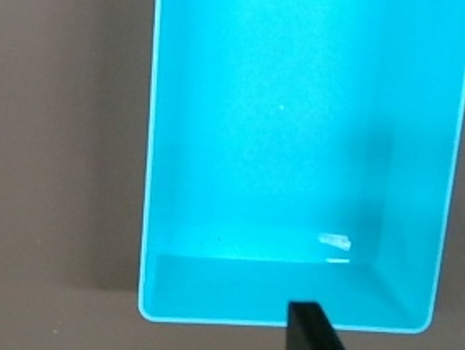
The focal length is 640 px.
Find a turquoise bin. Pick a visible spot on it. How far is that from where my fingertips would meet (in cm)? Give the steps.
Where the fingertips would meet: at (105, 316), depth ≈ 16.4 cm
Turquoise bin: at (314, 43), depth ≈ 57.9 cm
Ahead = object depth - fingertip depth = 57.9 - 16.4 = 41.5 cm
Right of the fingertips ≈ 16.2 cm
Down from the fingertips ≈ -9.6 cm
Total distance = sqrt(ahead^2 + right^2 + down^2) = sqrt(41.5^2 + 16.2^2 + (-9.6)^2) = 45.6 cm
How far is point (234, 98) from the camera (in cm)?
58.8
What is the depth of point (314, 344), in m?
0.126
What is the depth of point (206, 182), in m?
0.603
